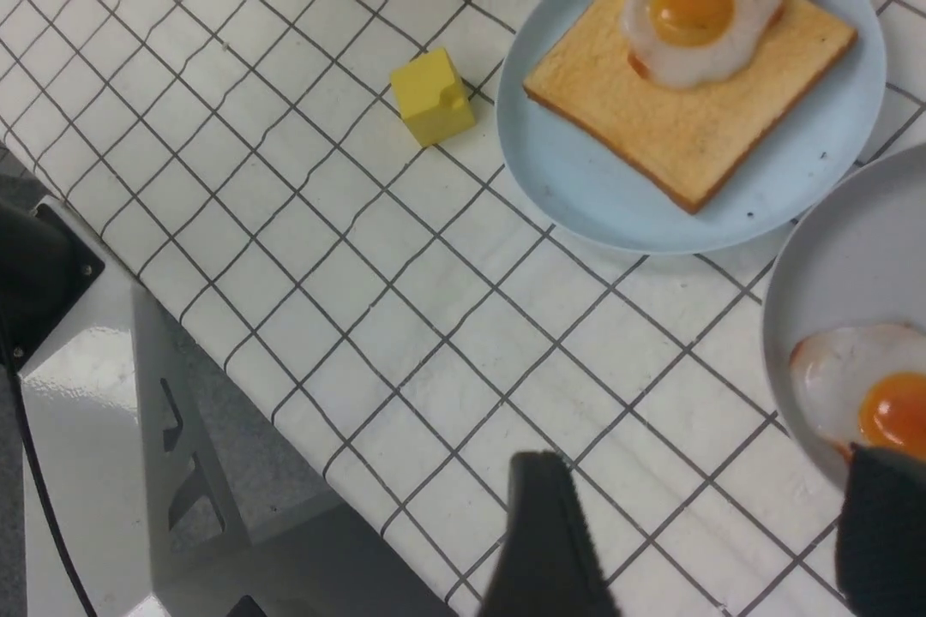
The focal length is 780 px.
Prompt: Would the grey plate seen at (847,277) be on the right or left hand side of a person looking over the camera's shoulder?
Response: Right

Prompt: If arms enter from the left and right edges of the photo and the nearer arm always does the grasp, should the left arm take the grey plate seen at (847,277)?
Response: No

